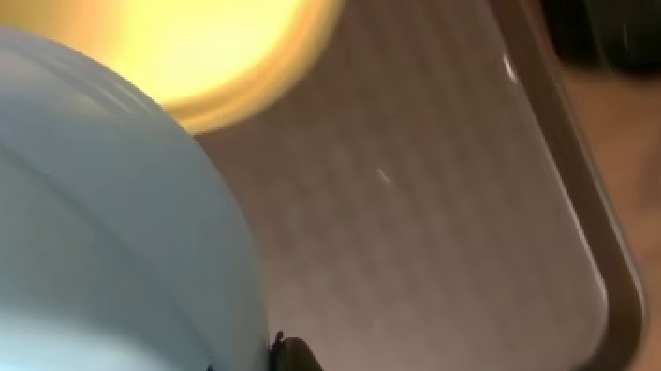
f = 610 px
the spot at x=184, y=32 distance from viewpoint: 29.3 centimeters
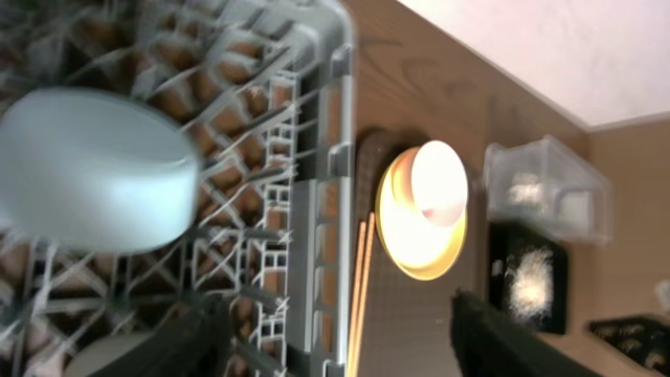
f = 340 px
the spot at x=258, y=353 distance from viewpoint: 29.2 centimeters
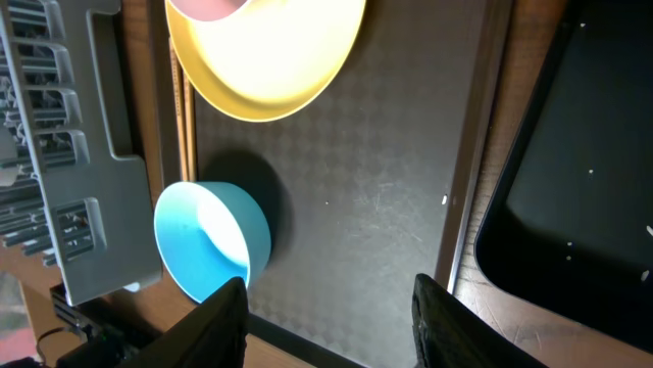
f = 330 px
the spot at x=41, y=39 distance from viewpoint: 29.6 centimeters
